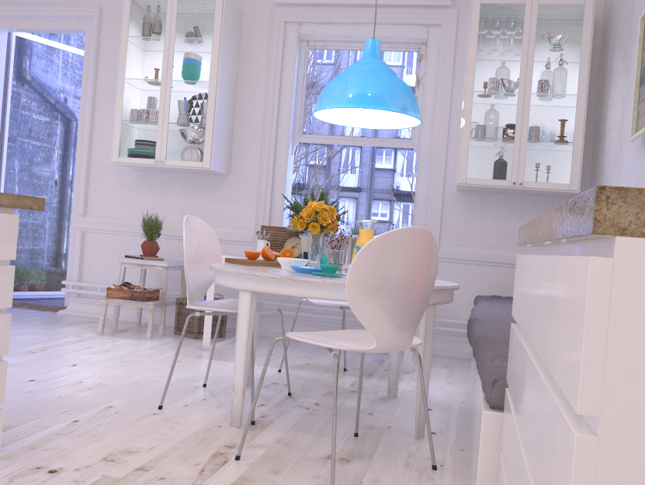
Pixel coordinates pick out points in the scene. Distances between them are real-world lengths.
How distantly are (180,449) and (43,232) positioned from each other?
15.6 feet

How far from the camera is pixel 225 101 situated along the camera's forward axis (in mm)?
5309

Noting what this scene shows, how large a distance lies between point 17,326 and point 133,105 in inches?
71.9

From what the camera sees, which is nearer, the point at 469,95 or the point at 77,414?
the point at 77,414

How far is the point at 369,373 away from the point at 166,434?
1.77m

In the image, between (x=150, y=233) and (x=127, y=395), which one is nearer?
(x=127, y=395)

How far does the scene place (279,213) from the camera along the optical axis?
546 centimetres

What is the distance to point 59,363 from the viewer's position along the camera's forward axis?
12.3ft

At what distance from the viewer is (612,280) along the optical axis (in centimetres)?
62

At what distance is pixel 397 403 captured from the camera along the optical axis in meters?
3.42

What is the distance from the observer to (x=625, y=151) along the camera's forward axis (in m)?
3.85

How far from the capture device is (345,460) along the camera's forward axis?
96.3 inches

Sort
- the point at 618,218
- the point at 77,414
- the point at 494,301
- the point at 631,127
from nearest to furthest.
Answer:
the point at 618,218 < the point at 77,414 < the point at 631,127 < the point at 494,301

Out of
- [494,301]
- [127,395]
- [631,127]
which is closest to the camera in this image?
[127,395]

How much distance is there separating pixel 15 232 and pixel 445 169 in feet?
11.6

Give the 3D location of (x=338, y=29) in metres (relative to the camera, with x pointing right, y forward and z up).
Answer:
(0.12, 5.39, 1.66)

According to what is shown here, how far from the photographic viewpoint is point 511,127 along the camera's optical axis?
468 centimetres

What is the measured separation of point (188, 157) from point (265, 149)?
621 millimetres

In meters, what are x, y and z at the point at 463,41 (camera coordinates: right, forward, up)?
(1.06, 5.15, 1.50)

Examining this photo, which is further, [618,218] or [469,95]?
[469,95]

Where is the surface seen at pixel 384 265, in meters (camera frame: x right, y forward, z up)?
(0.20, 2.16, -0.07)

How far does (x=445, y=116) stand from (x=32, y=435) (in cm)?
371

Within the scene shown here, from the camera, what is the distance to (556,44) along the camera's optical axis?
4.63 m
